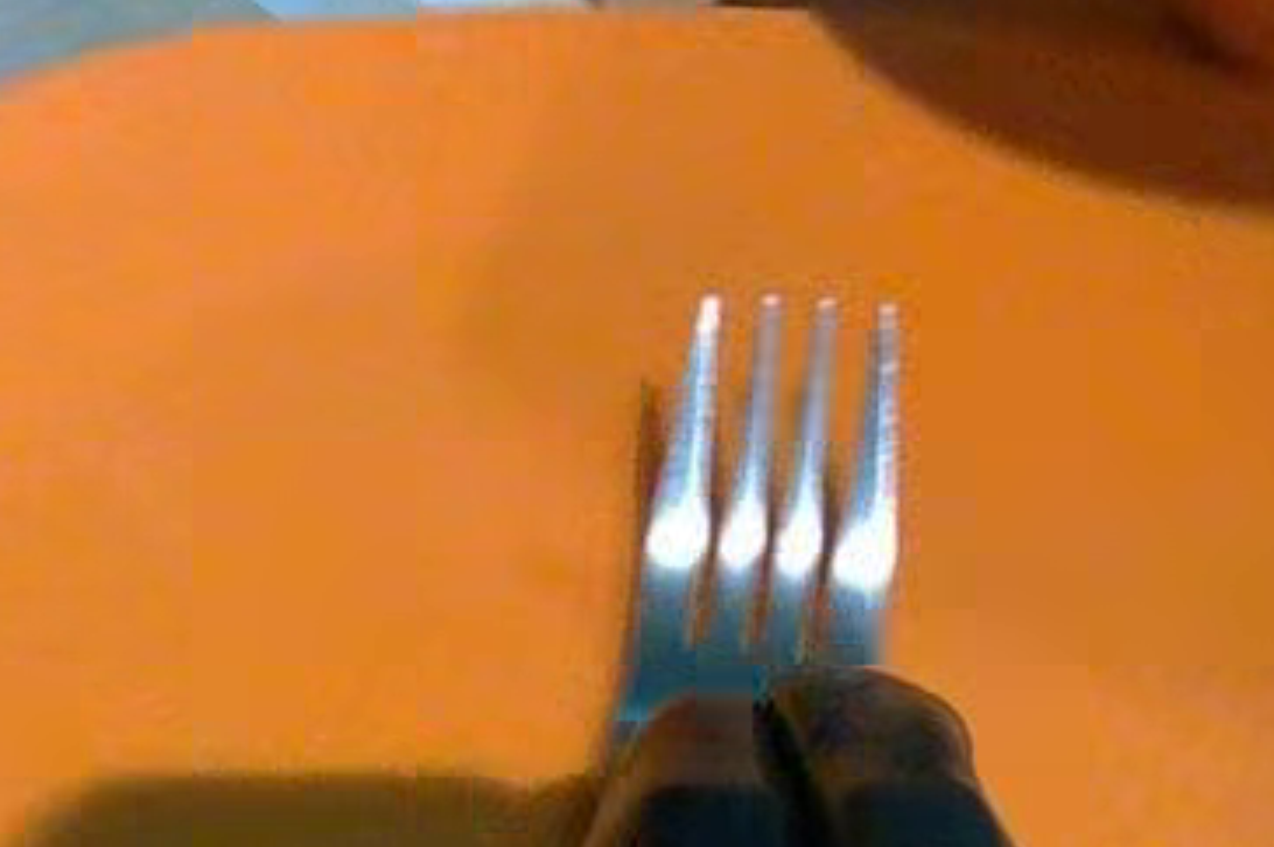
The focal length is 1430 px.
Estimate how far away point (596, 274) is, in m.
0.167
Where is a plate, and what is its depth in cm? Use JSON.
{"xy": [75, 642], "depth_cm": 14.3}
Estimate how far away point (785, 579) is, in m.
0.138
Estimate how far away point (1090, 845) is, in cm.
12.5
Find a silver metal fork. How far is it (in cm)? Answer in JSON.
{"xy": [736, 607], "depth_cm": 13.7}
